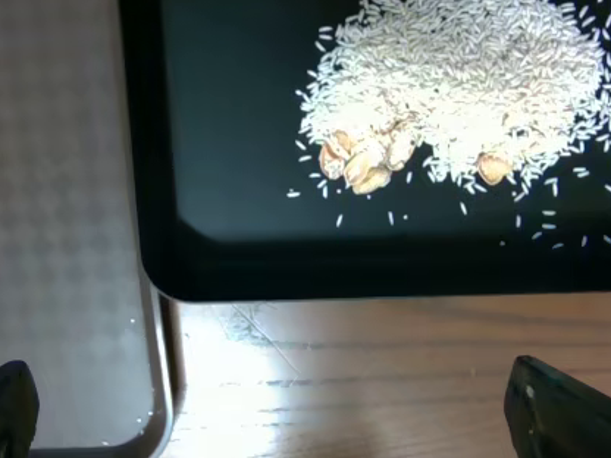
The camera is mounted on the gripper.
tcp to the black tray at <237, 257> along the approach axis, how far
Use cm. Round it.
That'd be 17 centimetres.
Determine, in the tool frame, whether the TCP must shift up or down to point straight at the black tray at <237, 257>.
Move down.
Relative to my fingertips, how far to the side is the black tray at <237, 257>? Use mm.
For the black tray at <237, 257>: 15 millimetres left.
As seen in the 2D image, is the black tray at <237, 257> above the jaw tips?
Yes.
